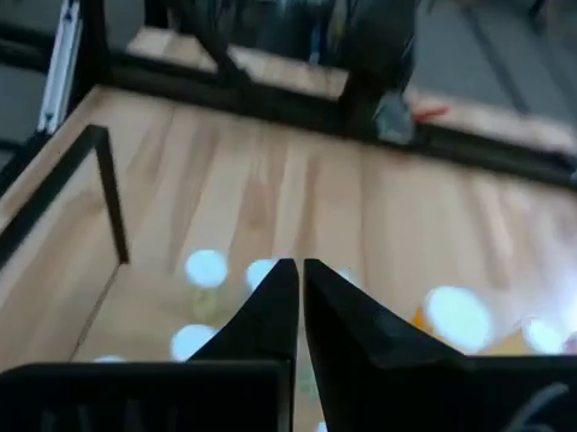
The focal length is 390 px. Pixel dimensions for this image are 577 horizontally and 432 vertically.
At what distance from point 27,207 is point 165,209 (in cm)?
24.4

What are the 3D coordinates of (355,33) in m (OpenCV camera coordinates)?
(0.076, -0.211, 0.453)

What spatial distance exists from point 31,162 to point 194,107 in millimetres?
213

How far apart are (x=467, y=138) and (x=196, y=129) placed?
0.39m

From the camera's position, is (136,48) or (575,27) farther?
(575,27)

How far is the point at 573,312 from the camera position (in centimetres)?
43.2

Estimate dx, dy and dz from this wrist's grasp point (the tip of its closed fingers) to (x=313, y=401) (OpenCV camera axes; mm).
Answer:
(12, 109, 158)

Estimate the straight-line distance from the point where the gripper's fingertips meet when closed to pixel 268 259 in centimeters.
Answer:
28.4

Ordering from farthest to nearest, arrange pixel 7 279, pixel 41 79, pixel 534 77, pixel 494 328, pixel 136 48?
pixel 534 77, pixel 136 48, pixel 41 79, pixel 494 328, pixel 7 279

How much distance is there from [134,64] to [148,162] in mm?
186

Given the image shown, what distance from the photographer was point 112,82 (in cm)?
51.4

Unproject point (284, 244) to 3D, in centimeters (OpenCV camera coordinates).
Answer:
(-0.5, 2.9, 40.8)

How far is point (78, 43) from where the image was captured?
0.46 m

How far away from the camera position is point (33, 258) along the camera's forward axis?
0.34 meters

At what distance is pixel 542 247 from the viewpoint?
490mm

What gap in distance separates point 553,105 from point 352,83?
2.75 metres

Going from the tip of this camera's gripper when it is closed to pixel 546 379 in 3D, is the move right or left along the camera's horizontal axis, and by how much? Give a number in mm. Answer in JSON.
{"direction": "right", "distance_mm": 18}

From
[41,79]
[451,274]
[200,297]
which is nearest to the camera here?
[200,297]

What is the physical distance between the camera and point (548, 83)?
9.390 feet

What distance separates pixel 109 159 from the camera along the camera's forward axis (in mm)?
224

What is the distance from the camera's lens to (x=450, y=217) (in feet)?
1.61

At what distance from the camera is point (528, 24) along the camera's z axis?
3.67 metres

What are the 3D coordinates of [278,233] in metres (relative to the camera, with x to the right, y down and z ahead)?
(-0.012, 0.018, 0.416)

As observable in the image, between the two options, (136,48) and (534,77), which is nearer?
(136,48)

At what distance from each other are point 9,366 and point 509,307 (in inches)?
18.00

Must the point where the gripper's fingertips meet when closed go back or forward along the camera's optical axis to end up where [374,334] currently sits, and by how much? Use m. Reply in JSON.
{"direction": "back", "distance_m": 0.043}

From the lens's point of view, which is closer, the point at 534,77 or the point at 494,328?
the point at 494,328
